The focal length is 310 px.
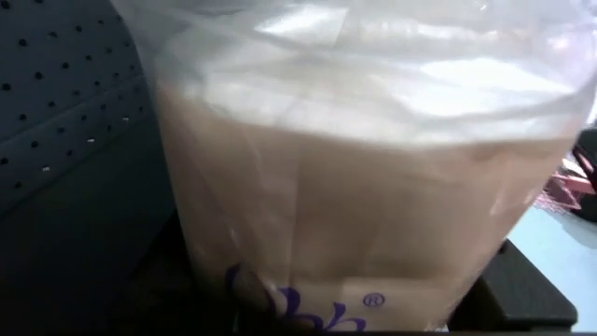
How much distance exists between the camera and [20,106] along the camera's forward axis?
0.245m

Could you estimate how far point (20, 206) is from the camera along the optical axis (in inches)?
9.95

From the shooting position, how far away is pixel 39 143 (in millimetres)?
265

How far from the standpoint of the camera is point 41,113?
0.851ft

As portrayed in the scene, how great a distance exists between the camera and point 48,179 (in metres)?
0.274

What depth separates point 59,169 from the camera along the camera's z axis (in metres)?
0.283

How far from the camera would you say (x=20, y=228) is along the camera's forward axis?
240 mm

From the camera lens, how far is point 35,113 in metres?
0.256

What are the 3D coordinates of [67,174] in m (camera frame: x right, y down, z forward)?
(-0.216, 0.000, 0.287)

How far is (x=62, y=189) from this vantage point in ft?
0.899
